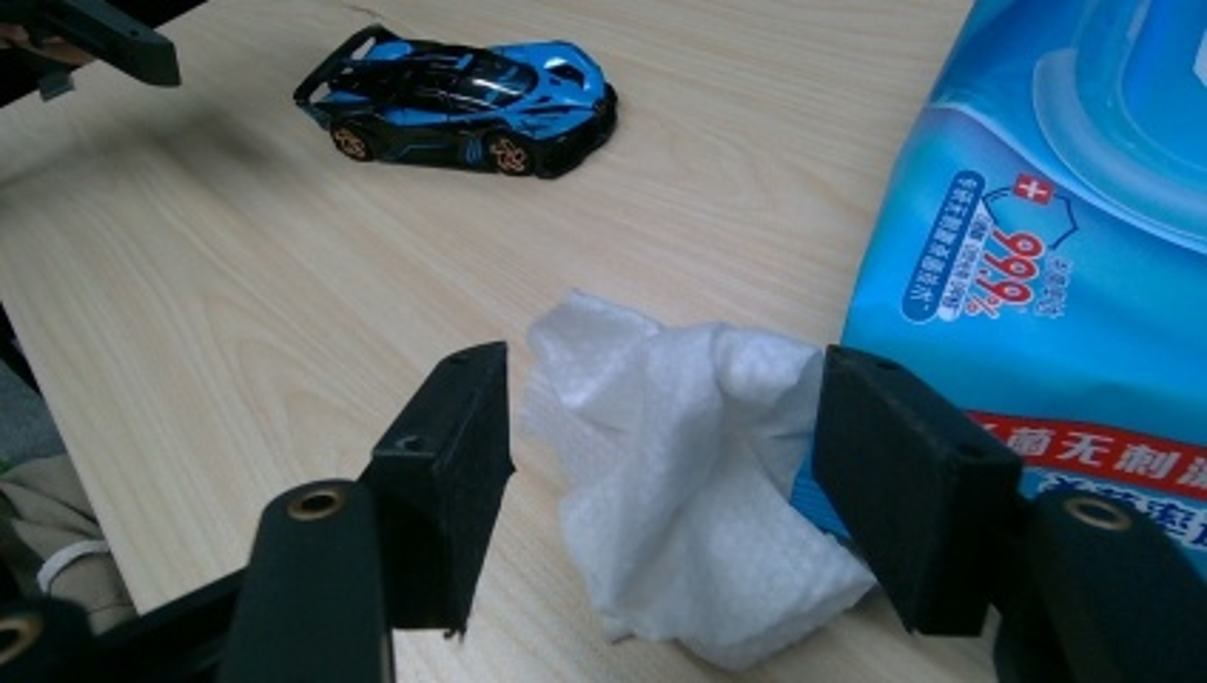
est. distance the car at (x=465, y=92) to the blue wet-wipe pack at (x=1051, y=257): 0.231 m
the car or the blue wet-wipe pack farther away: the car
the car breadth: 0.057 m
